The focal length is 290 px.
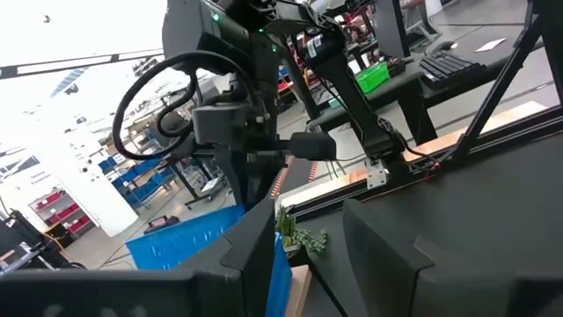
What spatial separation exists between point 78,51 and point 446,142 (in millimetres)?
4142

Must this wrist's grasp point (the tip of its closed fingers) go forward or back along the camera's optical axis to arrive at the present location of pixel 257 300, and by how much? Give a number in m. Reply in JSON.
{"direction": "back", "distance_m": 0.038}

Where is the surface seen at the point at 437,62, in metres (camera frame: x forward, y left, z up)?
(1.088, -0.591, 0.381)

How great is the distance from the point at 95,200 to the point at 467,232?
5592mm

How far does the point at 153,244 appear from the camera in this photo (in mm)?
325

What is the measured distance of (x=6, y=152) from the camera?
4299 millimetres

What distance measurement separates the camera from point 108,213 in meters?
4.932

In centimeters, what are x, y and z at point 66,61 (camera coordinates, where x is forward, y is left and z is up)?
(335.5, 259.1, 118.9)

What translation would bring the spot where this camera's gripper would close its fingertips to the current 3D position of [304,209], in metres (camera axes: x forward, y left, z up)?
(0.730, -0.051, -0.122)

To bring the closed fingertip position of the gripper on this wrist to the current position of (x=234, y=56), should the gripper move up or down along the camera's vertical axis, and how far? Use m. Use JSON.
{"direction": "up", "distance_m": 0.122}

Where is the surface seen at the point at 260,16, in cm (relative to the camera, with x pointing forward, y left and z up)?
(31.3, 2.6, 16.0)

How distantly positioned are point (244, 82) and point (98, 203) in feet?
18.283

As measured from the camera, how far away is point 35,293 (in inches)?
1.38

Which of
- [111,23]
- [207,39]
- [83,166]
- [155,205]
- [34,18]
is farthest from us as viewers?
[155,205]

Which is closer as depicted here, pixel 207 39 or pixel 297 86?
pixel 207 39

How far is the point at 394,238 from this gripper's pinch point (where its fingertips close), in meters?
0.041

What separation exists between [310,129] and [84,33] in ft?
12.154

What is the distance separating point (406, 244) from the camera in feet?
0.227

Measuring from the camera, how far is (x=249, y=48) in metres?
0.299

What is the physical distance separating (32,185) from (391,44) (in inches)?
223.35

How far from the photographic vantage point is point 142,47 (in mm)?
3887

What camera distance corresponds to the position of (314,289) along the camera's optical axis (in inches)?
21.97

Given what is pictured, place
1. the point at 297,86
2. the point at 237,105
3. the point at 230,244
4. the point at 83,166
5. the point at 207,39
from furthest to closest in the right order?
the point at 83,166
the point at 297,86
the point at 237,105
the point at 207,39
the point at 230,244

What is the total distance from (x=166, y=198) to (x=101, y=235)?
129.5 centimetres

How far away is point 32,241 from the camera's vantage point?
262.0 centimetres

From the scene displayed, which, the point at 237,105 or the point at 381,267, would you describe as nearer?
the point at 381,267
